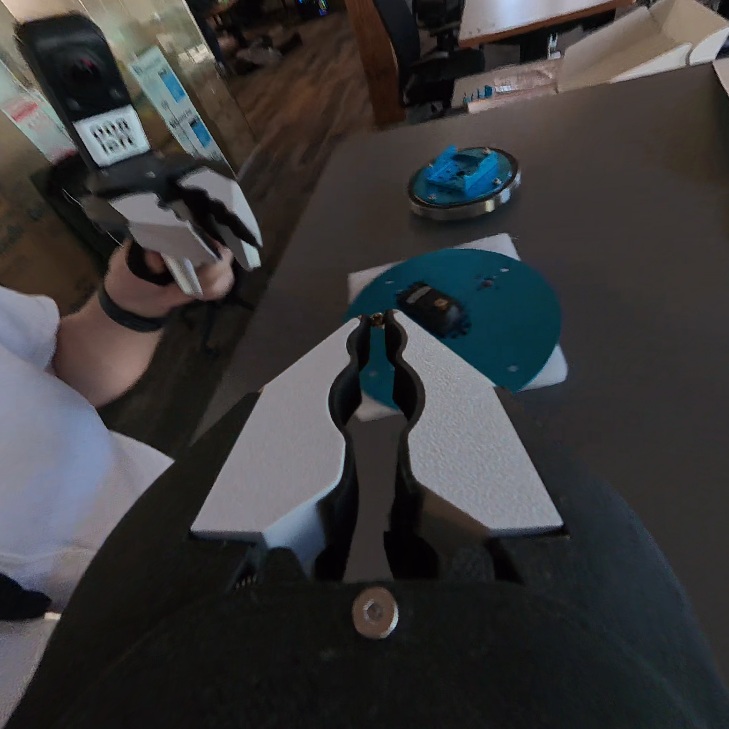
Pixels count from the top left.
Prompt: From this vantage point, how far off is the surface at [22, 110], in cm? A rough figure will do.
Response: 198cm

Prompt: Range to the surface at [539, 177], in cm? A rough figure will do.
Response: 31cm

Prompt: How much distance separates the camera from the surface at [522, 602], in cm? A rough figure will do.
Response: 5cm

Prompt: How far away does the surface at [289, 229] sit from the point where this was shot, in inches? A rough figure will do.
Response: 104in

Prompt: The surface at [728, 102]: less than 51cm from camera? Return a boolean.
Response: True

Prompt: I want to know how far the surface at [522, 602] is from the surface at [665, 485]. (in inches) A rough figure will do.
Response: 6in

